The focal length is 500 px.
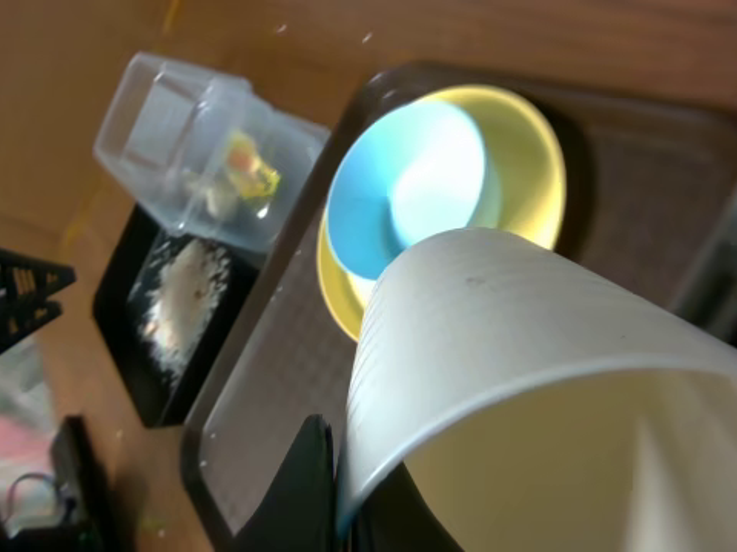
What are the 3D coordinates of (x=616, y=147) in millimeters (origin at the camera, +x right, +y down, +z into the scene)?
(136, -71, 282)

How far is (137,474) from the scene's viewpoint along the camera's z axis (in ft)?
1.711

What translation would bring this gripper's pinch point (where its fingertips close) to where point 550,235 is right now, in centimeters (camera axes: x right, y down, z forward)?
(10.5, -5.7, 18.4)

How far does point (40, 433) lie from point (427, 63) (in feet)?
3.589

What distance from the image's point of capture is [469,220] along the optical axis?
274 mm

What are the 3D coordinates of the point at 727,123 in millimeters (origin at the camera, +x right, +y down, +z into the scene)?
(172, -74, 250)

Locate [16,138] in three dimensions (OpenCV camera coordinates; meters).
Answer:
(-0.582, -0.227, 0.776)

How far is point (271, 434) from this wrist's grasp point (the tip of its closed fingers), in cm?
32.6

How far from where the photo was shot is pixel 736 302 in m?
0.169

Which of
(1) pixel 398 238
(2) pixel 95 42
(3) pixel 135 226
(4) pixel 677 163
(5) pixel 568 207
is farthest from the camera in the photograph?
(2) pixel 95 42

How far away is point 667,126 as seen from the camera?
267 mm

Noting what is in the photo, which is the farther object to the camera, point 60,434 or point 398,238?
point 60,434

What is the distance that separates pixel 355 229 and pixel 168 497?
334 mm

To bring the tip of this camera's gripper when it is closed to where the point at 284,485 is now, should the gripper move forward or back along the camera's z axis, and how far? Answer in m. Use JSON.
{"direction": "back", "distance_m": 0.029}

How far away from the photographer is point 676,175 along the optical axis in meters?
0.259

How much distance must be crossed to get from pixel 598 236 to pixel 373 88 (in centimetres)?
23.4

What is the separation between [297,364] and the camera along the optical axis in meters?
0.401

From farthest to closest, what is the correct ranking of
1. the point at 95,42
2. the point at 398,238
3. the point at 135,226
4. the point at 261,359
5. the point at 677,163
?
the point at 95,42
the point at 135,226
the point at 261,359
the point at 398,238
the point at 677,163

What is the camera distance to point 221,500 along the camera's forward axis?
41.7cm

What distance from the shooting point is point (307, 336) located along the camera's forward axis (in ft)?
1.314

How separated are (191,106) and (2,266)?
0.325 metres

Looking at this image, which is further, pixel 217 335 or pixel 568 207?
pixel 217 335

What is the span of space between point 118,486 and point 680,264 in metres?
0.576

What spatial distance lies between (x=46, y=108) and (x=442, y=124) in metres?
0.762

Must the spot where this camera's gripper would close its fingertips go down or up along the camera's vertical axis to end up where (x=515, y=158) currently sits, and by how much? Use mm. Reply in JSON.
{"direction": "up", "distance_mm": 107}

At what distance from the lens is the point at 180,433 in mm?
461
